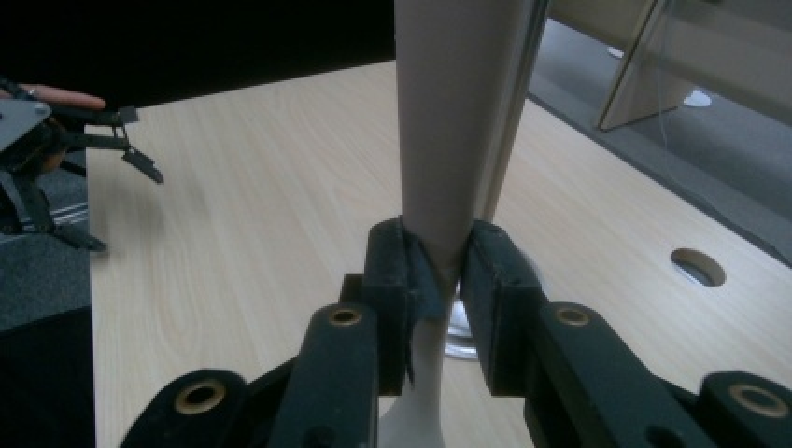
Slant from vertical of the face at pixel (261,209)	90 degrees
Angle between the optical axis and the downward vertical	45 degrees
